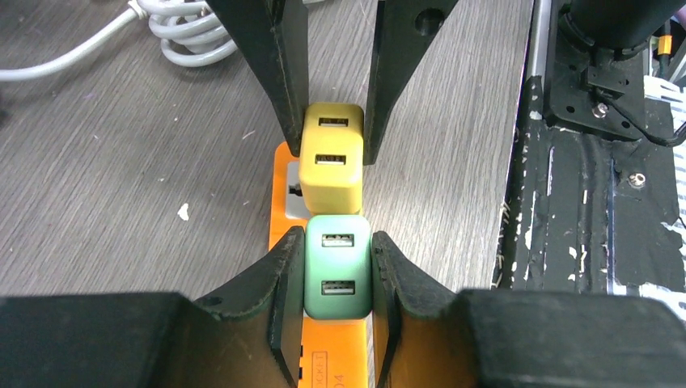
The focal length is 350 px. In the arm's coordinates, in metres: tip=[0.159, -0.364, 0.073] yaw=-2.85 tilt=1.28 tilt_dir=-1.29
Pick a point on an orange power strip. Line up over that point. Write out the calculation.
Orange power strip: pixel (280, 162)
Where the gripper would land: (333, 268)
Error right in the image ≈ -0.031 m
Error up in the image ≈ 0.052 m
Image right, in the arm's axes = (cos(yaw), sin(yaw)) = (cos(-2.85), sin(-2.85)) = (-0.958, -0.287)
Image up, in the arm's axes = (-sin(yaw), cos(yaw)) = (0.287, -0.958)
Move = error right × image right + error up × image up = -0.031 × (-0.958, -0.287) + 0.052 × (0.287, -0.958) = (0.045, -0.041) m
Target = tip + move = (0.159, -0.364) + (0.045, -0.041) = (0.204, -0.405) m
Length of the move = √(0.045² + (-0.041)²) = 0.061 m
Lined up already (within 0.02 m)? 0.061 ≥ 0.02, so no
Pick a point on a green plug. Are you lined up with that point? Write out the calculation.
Green plug: pixel (338, 267)
Where the gripper would land: (333, 268)
Error right in the image ≈ -0.001 m
Error up in the image ≈ -0.022 m
Image right, in the arm's axes = (cos(yaw), sin(yaw)) = (cos(-2.85), sin(-2.85)) = (-0.958, -0.287)
Image up, in the arm's axes = (-sin(yaw), cos(yaw)) = (0.287, -0.958)
Move = error right × image right + error up × image up = -0.001 × (-0.958, -0.287) + (-0.022) × (0.287, -0.958) = (-0.005, 0.021) m
Target = tip + move = (0.159, -0.364) + (-0.005, 0.021) = (0.154, -0.343) m
Length of the move = √((-0.005)² + 0.021²) = 0.022 m
Lined up (within 0.02 m)? 0.022 ≥ 0.02, so no
